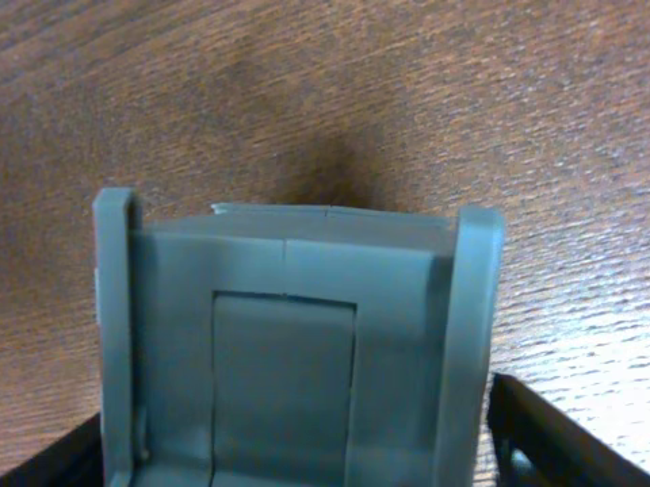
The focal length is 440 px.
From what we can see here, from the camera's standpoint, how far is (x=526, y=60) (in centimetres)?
10.1

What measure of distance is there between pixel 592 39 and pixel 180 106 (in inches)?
3.92

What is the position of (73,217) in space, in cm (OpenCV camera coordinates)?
(-7.3, -0.8, 12.5)

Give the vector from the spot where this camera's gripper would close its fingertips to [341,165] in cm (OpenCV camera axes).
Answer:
(0.6, -5.4, 1.6)

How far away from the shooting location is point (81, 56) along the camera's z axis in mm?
117

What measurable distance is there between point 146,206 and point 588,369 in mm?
122

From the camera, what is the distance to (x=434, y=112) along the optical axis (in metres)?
0.105

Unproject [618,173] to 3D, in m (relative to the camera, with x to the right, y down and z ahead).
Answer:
(0.067, -0.016, 0.101)

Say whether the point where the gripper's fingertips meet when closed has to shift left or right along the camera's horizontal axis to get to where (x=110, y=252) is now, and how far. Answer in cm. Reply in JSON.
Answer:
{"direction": "left", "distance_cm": 2.7}

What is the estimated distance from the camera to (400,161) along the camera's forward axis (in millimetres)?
108

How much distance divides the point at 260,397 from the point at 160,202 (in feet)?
0.252

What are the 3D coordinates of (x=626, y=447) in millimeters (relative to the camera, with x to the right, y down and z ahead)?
(75, 51, 111)

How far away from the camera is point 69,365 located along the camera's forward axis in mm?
133

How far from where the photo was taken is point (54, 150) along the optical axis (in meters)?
0.122

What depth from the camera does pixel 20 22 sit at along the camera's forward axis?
118mm

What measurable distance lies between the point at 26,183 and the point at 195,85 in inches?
2.35

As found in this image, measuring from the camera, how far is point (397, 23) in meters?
0.104

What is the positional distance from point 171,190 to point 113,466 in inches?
2.91

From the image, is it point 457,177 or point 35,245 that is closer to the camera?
point 457,177

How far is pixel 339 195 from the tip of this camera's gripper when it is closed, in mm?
50

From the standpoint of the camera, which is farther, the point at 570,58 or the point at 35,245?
the point at 35,245

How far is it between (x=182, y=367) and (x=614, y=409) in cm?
10.6

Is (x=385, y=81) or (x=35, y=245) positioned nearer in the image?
(x=385, y=81)

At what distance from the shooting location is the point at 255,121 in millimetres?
112

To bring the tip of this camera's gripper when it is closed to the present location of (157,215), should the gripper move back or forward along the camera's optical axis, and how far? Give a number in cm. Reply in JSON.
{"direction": "forward", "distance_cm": 2.6}
